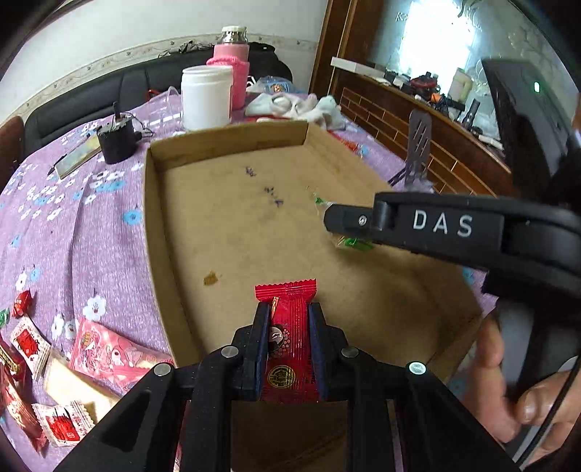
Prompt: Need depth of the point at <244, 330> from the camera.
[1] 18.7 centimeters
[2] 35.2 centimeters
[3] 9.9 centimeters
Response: [3]

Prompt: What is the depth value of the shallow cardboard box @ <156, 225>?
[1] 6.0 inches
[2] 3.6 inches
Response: [1]

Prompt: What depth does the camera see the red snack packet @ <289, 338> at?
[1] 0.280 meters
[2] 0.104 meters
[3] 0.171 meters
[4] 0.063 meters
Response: [2]

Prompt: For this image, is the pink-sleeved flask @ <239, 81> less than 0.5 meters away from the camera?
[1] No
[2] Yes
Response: [2]

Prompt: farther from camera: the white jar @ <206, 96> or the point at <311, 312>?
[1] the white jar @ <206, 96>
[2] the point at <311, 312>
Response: [1]

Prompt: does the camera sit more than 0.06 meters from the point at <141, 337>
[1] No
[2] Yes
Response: [2]

